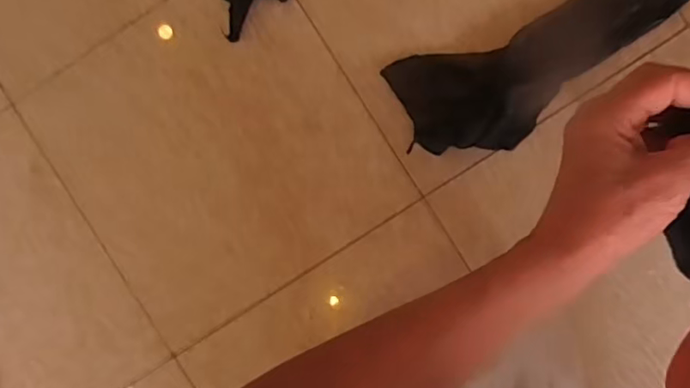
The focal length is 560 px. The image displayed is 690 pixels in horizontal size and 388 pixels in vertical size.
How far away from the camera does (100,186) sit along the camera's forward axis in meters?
0.571

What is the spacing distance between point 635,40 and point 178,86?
0.415m

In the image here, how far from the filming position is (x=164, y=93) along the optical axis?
559 mm

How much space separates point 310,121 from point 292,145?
2.8 centimetres

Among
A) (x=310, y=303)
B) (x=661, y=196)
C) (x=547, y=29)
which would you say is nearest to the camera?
(x=661, y=196)

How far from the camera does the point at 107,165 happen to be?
1.870 feet

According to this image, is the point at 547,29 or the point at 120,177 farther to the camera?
the point at 120,177

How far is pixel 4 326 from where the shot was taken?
1.907ft

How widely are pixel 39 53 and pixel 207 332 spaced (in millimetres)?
293

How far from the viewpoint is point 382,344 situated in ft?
0.897

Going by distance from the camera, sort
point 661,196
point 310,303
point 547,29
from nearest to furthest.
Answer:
point 661,196, point 547,29, point 310,303

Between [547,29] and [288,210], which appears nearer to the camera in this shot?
[547,29]

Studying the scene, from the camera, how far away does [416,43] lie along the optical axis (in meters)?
0.522

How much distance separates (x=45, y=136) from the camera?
58.1 centimetres

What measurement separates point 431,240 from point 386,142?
3.88 inches

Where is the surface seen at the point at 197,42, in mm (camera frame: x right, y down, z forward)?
(-128, -135, 553)

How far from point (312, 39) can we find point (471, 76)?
147 mm

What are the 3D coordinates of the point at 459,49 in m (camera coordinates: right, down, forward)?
(0.106, -0.129, 0.510)

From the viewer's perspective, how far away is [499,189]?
1.637 ft

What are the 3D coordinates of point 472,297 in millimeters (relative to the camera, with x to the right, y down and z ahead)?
(64, 52, 270)

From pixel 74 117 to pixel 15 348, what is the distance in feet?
0.744

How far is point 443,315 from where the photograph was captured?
0.893 feet

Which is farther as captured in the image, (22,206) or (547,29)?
(22,206)
